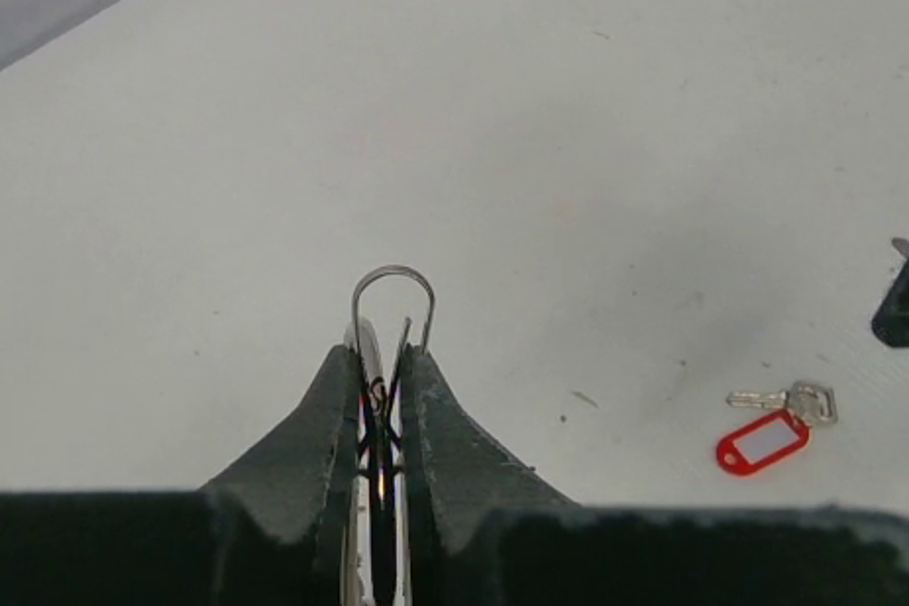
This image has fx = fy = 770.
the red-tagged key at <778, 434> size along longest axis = 4.9 cm
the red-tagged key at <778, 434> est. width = 2.2 cm
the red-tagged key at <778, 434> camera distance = 38.9 cm
